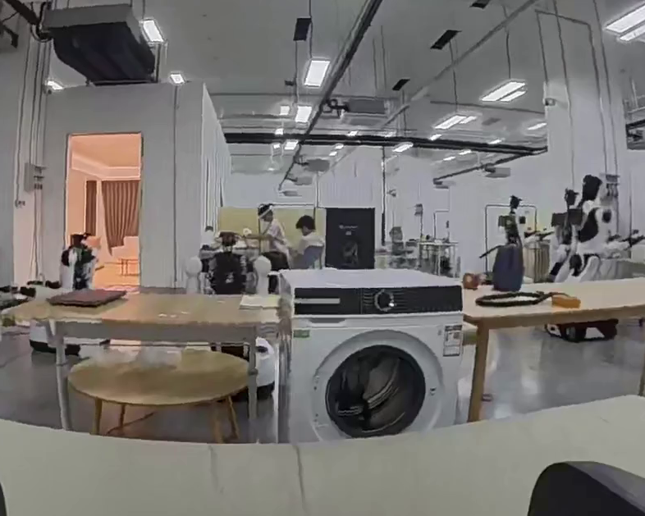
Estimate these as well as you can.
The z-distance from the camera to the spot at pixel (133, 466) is 0.79 meters.
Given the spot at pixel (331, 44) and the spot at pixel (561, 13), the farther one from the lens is the spot at pixel (331, 44).
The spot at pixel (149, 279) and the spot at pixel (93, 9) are 3.63 meters apart.
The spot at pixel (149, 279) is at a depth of 6.15 meters.
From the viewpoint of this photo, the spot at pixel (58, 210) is 5.82 meters away.
